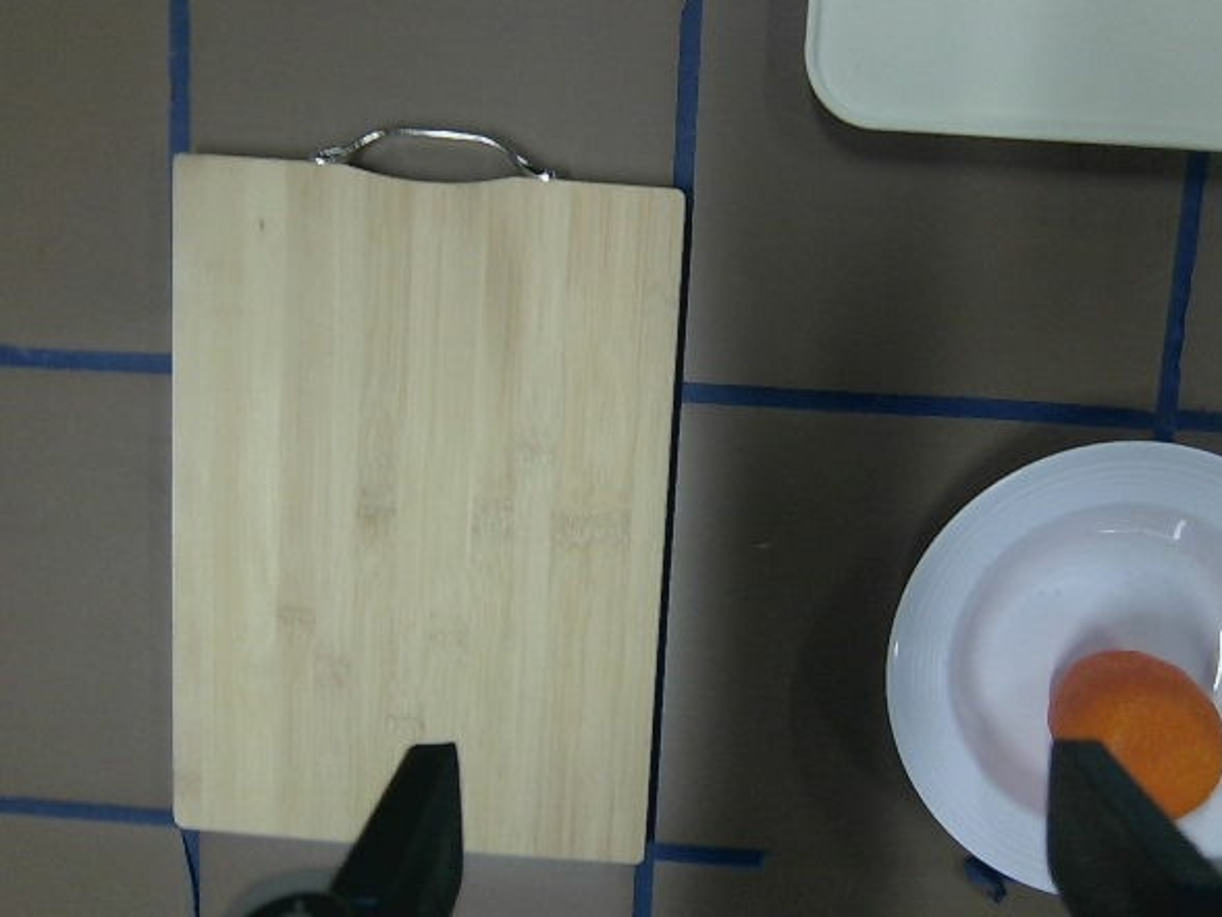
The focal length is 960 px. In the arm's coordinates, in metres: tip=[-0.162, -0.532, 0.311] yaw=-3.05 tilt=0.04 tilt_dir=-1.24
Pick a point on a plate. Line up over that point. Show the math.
Plate: at (1156, 547)
Spot straight below the gripper: (706, 486)
Gap right in the picture ≈ 0.217 m
Gap up in the picture ≈ -0.032 m
Picture right, in the arm's axes = (cos(yaw), sin(yaw)) = (cos(-3.05), sin(-3.05)) = (-0.996, -0.091)
Picture up, in the arm's axes = (-sin(yaw), cos(yaw)) = (0.091, -0.996)
Move = gap right × picture right + gap up × picture up = 0.217 × (-0.996, -0.091) + (-0.032) × (0.091, -0.996) = (-0.219, 0.012) m
Goal = tip + move = (-0.162, -0.532) + (-0.219, 0.012) = (-0.381, -0.520) m
Length of the move = √((-0.219)² + 0.012²) = 0.219 m
Lined up before moving (within 0.02 m)? 0.219 ≥ 0.02, so no
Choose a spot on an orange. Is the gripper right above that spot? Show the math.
Orange: at (1125, 699)
Spot straight below the gripper: (706, 486)
Gap right in the picture ≈ 0.182 m
Gap up in the picture ≈ -0.090 m
Picture right, in the arm's axes = (cos(yaw), sin(yaw)) = (cos(-3.05), sin(-3.05)) = (-0.996, -0.091)
Picture up, in the arm's axes = (-sin(yaw), cos(yaw)) = (0.091, -0.996)
Move = gap right × picture right + gap up × picture up = 0.182 × (-0.996, -0.091) + (-0.090) × (0.091, -0.996) = (-0.189, 0.073) m
Goal = tip + move = (-0.162, -0.532) + (-0.189, 0.073) = (-0.351, -0.459) m
Length of the move = √((-0.189)² + 0.073²) = 0.203 m
Lined up (within 0.02 m)? 0.203 ≥ 0.02, so no
